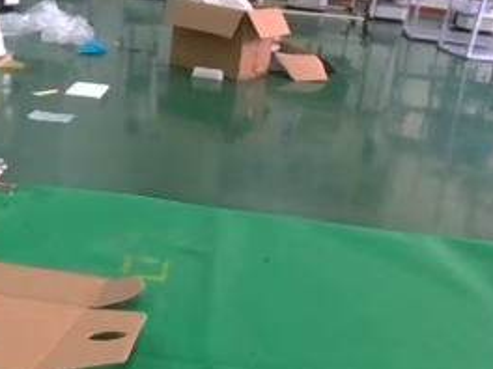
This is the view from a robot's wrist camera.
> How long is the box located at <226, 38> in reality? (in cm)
57 cm
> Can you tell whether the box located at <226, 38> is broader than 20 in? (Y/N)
N
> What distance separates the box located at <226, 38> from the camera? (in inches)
157 in
